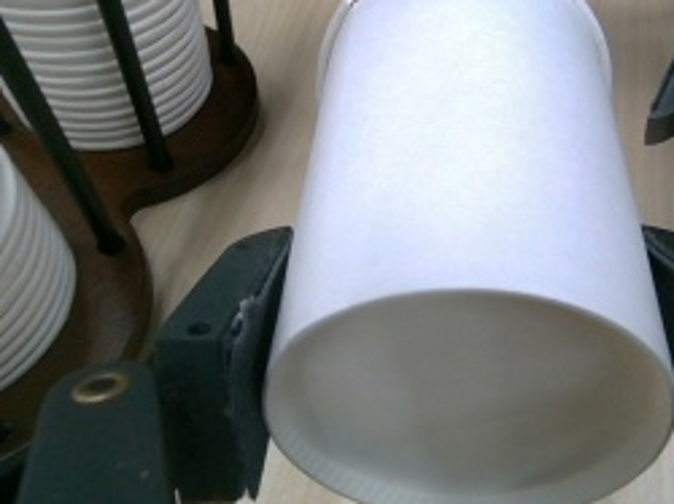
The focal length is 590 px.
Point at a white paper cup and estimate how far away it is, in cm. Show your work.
Location: (473, 389)
Endpoints: (302, 204), (644, 263)
Size in pixels = √((644 - 302)² + (263 - 204)²) = 347 px
Real size ≈ 4.7 cm
Distance = focal length × real size / size in pixels = 590 × 4.7 / 347 = 8.0 cm
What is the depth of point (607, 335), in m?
0.067
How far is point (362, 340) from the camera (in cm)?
7.1
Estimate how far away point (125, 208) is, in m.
0.207
